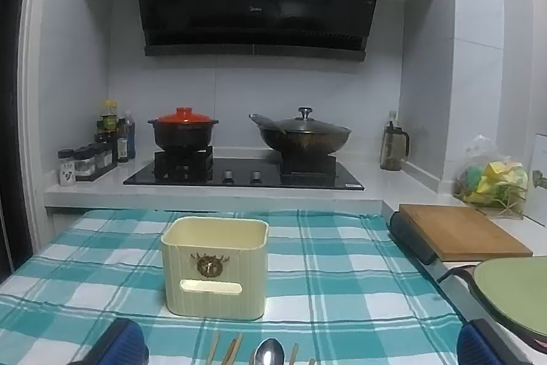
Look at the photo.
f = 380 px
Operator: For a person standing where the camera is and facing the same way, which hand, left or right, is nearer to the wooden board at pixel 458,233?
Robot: right
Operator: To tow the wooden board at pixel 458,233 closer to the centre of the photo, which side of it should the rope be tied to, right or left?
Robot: left
